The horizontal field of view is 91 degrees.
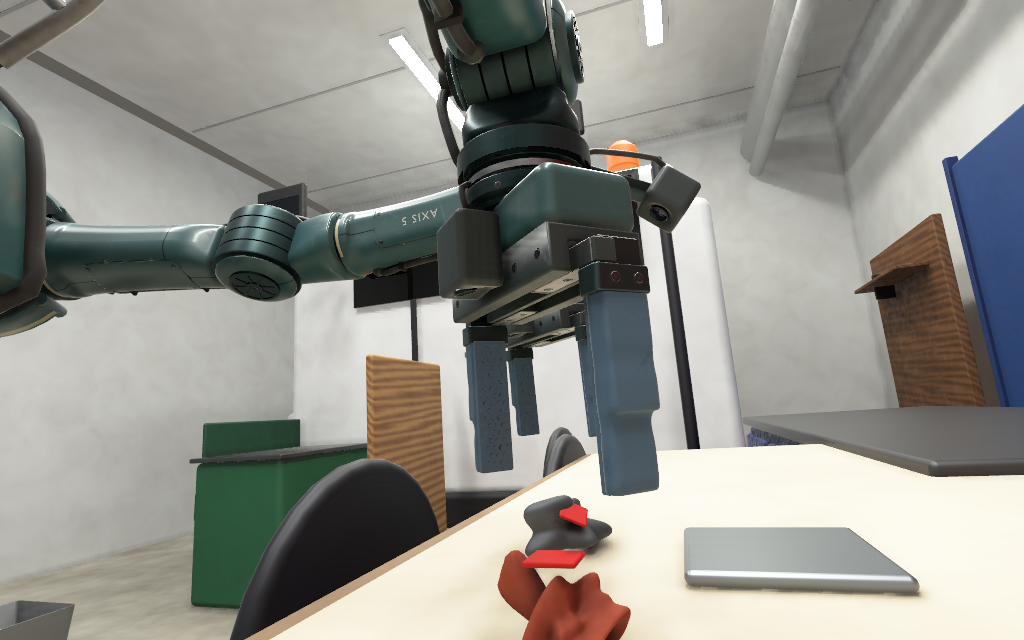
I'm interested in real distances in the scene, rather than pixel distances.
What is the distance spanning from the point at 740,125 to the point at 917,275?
342.3 centimetres

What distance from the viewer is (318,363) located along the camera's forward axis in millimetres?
4204

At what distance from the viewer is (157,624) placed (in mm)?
2844

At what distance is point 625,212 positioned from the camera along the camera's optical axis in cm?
21.8

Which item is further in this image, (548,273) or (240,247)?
(240,247)

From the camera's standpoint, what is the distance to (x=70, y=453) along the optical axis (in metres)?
4.452

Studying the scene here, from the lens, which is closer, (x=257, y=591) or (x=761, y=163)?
(x=257, y=591)

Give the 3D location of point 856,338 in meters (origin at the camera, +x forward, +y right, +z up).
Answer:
(5.525, 3.745, -0.201)

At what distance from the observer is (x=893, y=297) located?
392.1cm

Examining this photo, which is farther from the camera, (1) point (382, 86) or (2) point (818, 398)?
(2) point (818, 398)

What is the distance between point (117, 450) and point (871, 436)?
19.492ft

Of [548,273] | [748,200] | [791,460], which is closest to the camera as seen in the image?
[548,273]

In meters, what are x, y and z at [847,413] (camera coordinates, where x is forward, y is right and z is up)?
(2.265, 1.495, -0.417)

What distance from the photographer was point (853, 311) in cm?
557.3

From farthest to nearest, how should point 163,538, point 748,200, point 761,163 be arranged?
point 748,200 > point 761,163 > point 163,538

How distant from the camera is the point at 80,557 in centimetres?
442.8

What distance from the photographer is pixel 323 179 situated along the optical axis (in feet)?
23.175

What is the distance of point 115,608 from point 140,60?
4.490 meters

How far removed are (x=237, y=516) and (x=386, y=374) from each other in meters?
1.290

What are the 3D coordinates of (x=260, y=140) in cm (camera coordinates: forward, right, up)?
(601.2, -297.5, 212.4)

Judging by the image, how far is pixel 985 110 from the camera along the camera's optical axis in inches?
128.46

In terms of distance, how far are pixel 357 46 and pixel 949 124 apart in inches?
188.52

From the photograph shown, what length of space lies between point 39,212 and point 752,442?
8.473ft
